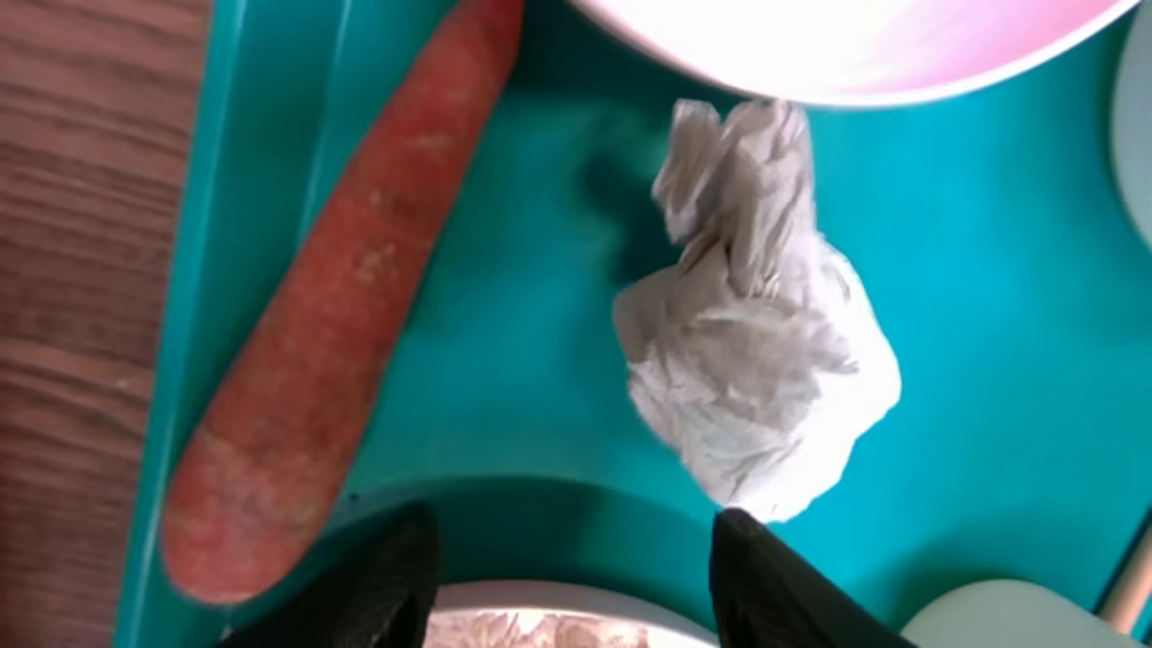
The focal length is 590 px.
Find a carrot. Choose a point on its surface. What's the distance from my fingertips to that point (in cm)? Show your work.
Where the fingertips would meet: at (572, 532), depth: about 9.5 cm
Carrot: at (261, 470), depth: about 10.2 cm
Forward = object depth - fingertip depth = 10.2 - 9.5 = 0.7 cm
Right of the fingertips: about -5.5 cm
Down from the fingertips: about -0.8 cm
Straight-line distance = sqrt(forward^2 + right^2 + down^2) = sqrt(0.7^2 + (-5.5)^2 + (-0.8)^2) = 5.6 cm
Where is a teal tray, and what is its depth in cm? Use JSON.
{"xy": [998, 485], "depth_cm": 14.9}
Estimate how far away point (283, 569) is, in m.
0.111
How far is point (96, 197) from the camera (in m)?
0.117
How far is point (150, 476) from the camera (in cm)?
11.2
